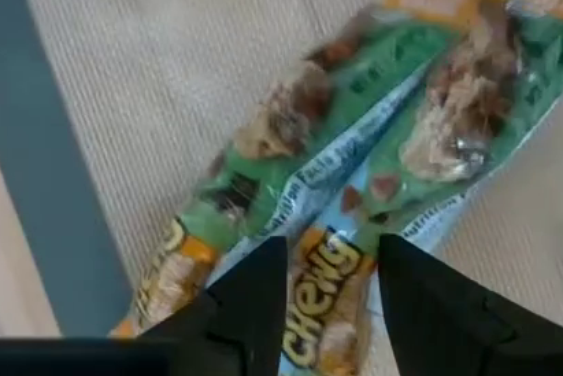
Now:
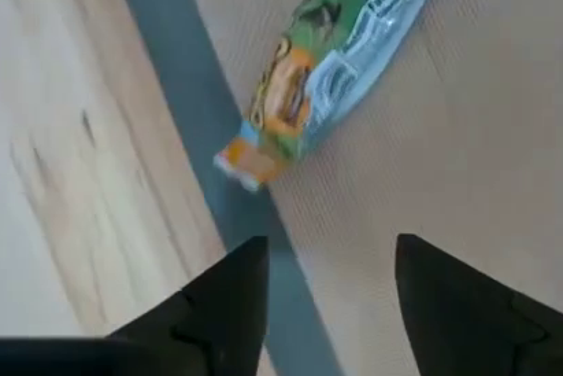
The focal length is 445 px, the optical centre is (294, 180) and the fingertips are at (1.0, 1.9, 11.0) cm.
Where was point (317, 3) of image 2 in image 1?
[224, 179]
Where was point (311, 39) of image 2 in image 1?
[215, 224]
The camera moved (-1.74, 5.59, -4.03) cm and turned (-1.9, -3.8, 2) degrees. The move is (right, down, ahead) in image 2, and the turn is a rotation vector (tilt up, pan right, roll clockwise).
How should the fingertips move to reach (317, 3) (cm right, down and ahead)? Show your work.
Same point in image 1: (224, 179)
Lens distortion: small
Corrected for the turn = (224, 179) rotated by (1.9, 3.8, -2) degrees = (254, 166)
Parallax in y = 166 - 3 = 163 px
Pixels from centre = 166 - 180 = -14 px
Depth = (focal length · move down - pixels from centre · move ahead) / parallax = (445 · 5.59 - (-14) · (-4.03)) / 163 = (2487.55 - 56.42) / 163 = 2431.13 / 163 = 14.9 cm
Right of the camera = (x - centre x) · depth / focal length = (317 - 294) · 14.9 / 445 = 0.8 cm
Down from the camera = (y - centre y) · depth / focal length = (3 - 180) · 14.9 / 445 = -5.9 cm
From the fingertips = (right, down, depth) - fingertips = (0.8, -5.9, 14.9) - (1.0, 1.9, 11.0) = (-0.2, -7.8, 3.9) cm
Would the fingertips close on that exact spot? no
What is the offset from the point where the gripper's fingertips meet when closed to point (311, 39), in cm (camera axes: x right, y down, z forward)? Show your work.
Same point in image 1: (215, 224)
Lens distortion: small
Corrected for the turn = (215, 224) rotated by (1.9, 3.8, -2) degrees = (247, 211)
Parallax in y = 211 - 39 = 172 px
Pixels from centre = 211 - 180 = 31 px
Depth = (focal length · move down - pixels from centre · move ahead) / parallax = (445 · 5.59 - 31 · (-4.03)) / 172 = (2487.55 - (-124.93)) / 172 = 2612.48 / 172 = 15.2 cm
Right of the camera = (x - centre x) · depth / focal length = (311 - 294) · 15.2 / 445 = 0.6 cm
Down from the camera = (y - centre y) · depth / focal length = (39 - 180) · 15.2 / 445 = -4.8 cm
From the fingertips = (right, down, depth) - fingertips = (0.6, -4.8, 15.2) - (1.0, 1.9, 11.0) = (-0.4, -6.7, 4.2) cm
Would the fingertips close on that exact spot? no
